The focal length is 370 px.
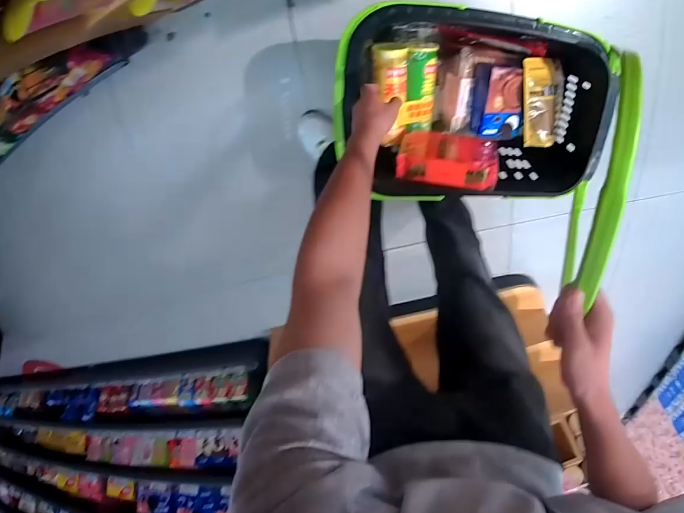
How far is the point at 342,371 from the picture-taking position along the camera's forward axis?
28.5 cm

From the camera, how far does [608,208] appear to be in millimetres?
225

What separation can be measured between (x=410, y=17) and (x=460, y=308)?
0.510 m

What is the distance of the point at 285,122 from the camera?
0.982 meters

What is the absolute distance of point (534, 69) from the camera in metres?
0.571

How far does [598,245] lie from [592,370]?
120 mm

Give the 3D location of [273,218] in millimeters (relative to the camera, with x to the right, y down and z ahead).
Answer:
(-217, -118, 1133)

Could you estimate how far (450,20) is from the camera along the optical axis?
1.578 feet

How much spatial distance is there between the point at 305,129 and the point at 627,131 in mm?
866

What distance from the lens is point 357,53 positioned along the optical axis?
53.5 cm

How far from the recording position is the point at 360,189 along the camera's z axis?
44.8cm

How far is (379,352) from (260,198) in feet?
2.351

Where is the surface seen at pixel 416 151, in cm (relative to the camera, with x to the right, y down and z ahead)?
(13.6, -20.2, 66.5)

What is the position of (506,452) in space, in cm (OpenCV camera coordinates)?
(21.3, 27.6, 41.4)

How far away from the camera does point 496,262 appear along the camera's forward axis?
127.8cm

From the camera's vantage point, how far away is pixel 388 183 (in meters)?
0.701

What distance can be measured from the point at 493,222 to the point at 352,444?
1.133m
